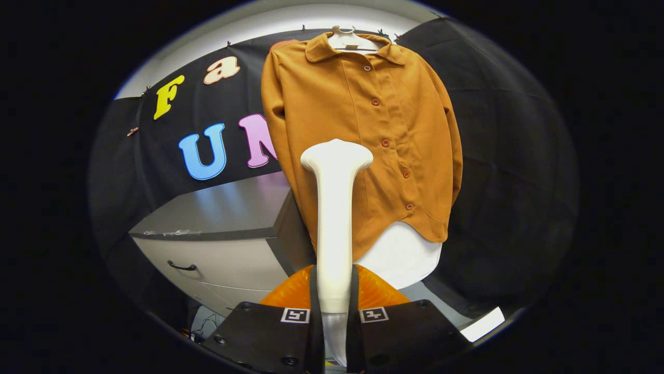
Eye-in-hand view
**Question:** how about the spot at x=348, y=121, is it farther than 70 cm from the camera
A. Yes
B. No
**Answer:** B.

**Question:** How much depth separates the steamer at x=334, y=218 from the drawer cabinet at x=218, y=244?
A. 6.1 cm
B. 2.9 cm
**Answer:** A.

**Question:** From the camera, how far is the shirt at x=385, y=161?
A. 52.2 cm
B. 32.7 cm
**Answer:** B.

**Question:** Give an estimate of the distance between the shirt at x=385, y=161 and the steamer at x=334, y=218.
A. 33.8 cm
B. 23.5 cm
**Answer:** B.

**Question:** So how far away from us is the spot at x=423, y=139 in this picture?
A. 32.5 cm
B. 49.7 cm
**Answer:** A.

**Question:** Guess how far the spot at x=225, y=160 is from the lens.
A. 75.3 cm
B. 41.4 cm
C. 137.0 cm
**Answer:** A.

